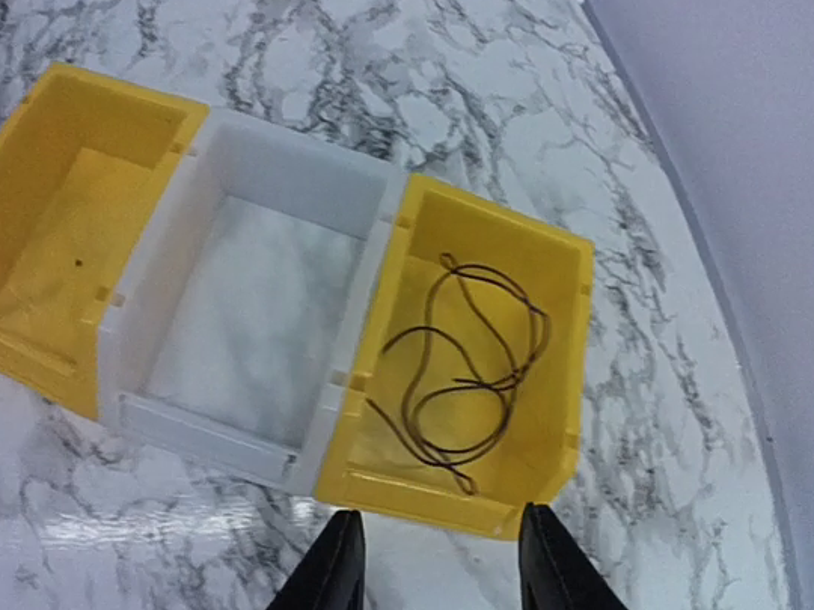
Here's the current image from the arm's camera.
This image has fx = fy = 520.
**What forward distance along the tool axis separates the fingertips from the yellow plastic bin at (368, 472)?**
11.5 cm.

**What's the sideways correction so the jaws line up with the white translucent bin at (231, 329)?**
Left: 12.5 cm.

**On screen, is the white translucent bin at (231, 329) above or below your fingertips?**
Above.

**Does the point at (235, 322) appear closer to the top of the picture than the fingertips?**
Yes.

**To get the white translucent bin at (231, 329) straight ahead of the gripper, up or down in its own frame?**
Down.

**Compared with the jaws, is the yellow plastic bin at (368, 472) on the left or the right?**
Left.

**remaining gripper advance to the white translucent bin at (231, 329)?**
18.9 cm.

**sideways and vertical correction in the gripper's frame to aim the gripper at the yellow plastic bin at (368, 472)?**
Left: 3.5 cm, down: 11.1 cm.

